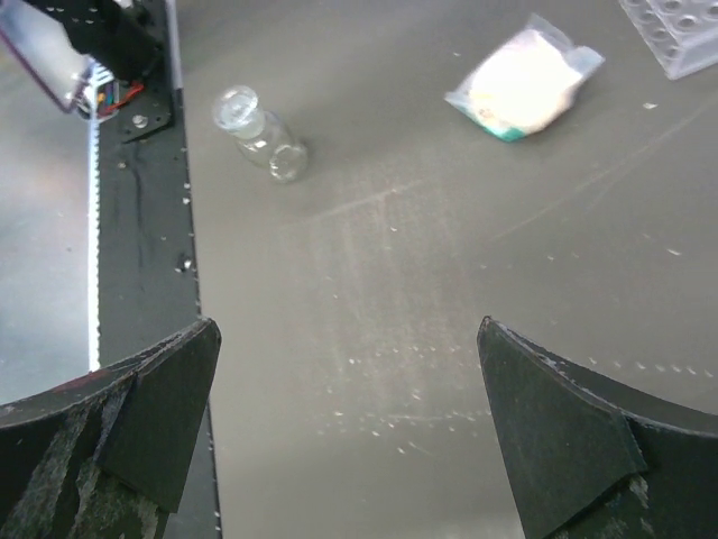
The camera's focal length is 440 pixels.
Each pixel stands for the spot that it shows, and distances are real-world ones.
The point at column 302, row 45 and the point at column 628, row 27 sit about 0.292 m from each other.
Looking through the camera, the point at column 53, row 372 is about 0.438 m away.
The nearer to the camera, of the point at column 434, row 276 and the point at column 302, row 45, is the point at column 434, row 276.
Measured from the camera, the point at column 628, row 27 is 0.342 m away.
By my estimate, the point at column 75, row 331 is 0.441 m from the camera.
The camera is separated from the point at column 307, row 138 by 0.415 m.
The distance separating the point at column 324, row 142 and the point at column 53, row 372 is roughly 0.355 m.
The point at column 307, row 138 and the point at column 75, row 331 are 0.304 m apart.
